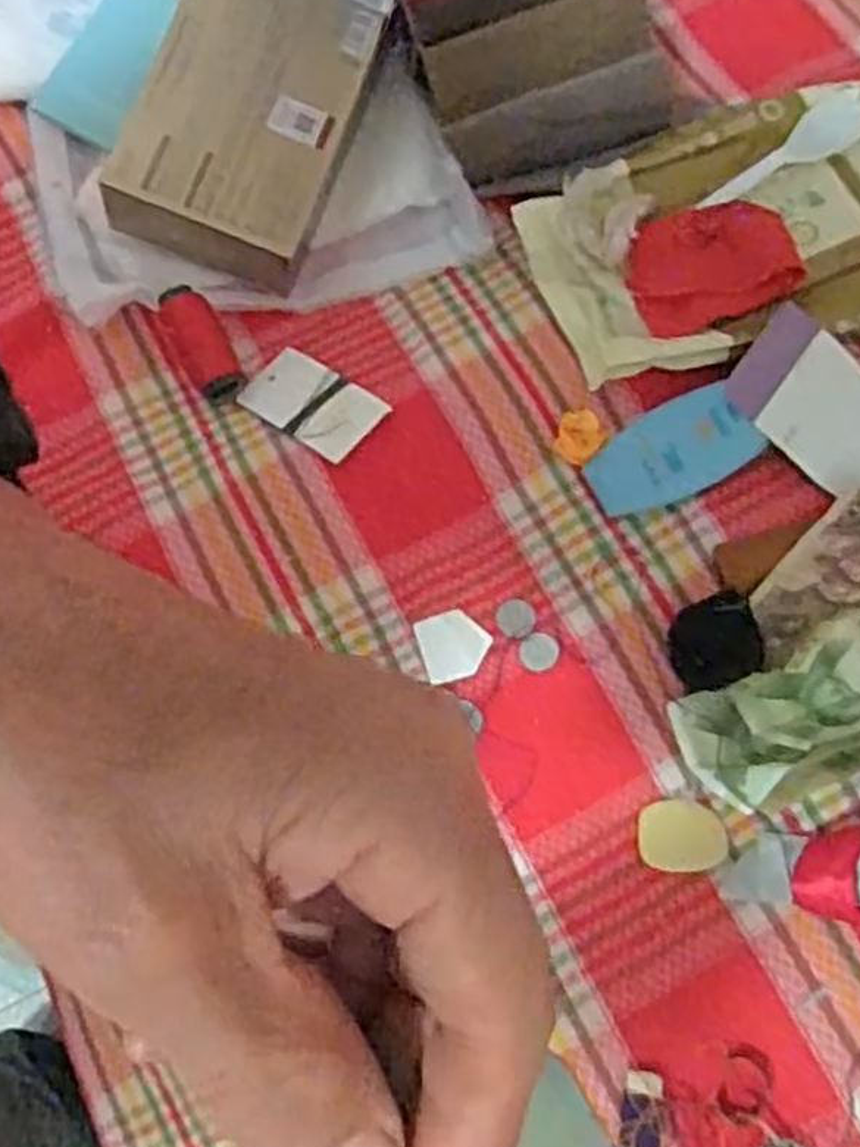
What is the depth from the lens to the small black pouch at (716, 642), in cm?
47.8
